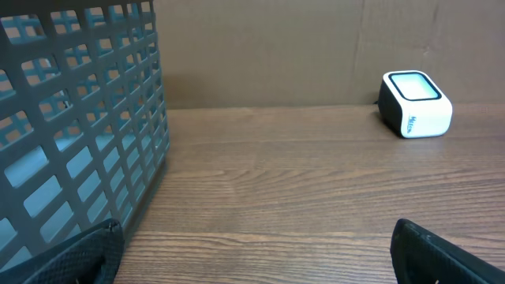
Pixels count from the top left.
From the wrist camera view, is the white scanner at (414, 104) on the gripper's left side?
nope

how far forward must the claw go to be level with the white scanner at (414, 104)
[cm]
35

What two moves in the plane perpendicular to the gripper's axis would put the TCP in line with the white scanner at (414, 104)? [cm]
28 to the right / 6 down

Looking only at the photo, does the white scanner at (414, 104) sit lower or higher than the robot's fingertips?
higher

